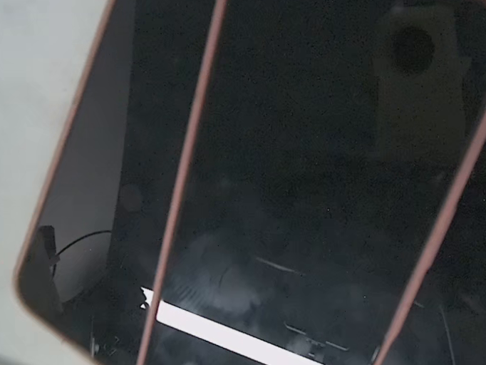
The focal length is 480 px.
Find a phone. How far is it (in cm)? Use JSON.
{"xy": [360, 61], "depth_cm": 12.6}
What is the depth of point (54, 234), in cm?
16.9
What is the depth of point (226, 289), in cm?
15.6
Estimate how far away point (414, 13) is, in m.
0.12
